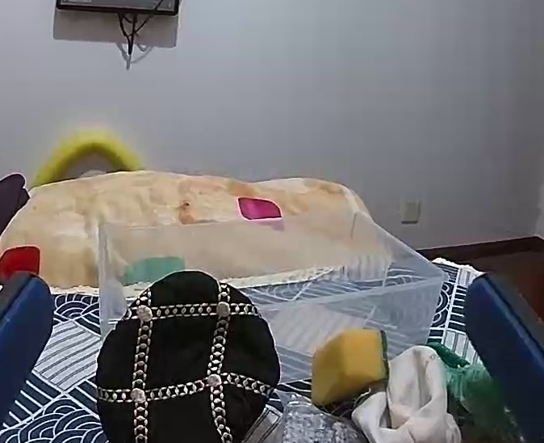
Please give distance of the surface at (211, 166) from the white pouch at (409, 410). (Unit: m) The distance separating the surface at (211, 166) and the white pouch at (409, 410) is roughly 1.53 meters.
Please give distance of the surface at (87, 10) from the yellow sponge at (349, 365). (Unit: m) The distance separating the surface at (87, 10) and the yellow sponge at (349, 365) is roughly 1.44 meters.
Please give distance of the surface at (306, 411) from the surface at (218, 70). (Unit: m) The distance separating the surface at (306, 411) and the surface at (218, 70) is roughly 1.49 meters.
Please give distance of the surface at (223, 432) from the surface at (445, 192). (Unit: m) The distance separating the surface at (223, 432) and the surface at (445, 192) is roughly 2.01 meters.
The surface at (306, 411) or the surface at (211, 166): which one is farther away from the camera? When the surface at (306, 411) and the surface at (211, 166) are compared by camera distance, the farther is the surface at (211, 166).
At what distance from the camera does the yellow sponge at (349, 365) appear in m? Seen from the camera, the yellow sponge at (349, 365) lies at a depth of 0.29 meters.
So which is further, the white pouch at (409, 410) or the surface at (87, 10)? Of the two, the white pouch at (409, 410) and the surface at (87, 10), the farther is the surface at (87, 10).
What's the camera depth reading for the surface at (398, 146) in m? Looking through the camera, the surface at (398, 146) is about 1.93 meters away.
